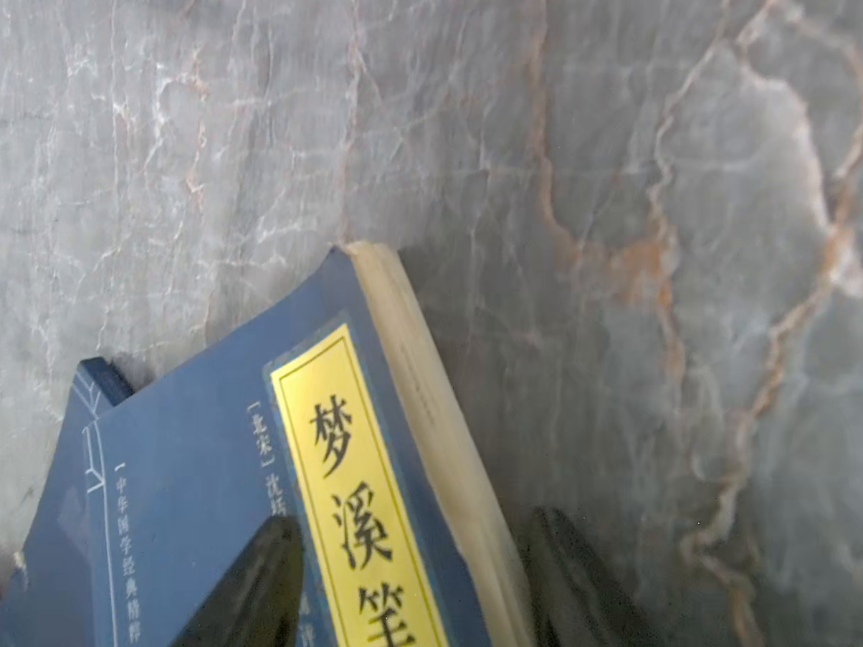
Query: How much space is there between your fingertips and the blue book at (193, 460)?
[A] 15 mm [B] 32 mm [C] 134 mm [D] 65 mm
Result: D
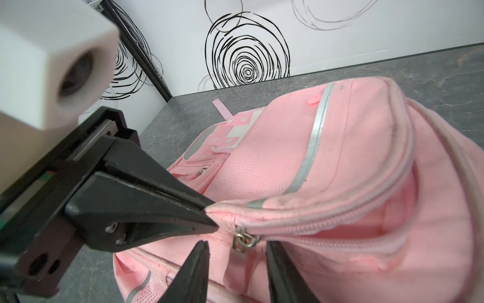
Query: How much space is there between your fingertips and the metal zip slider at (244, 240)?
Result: 7 mm
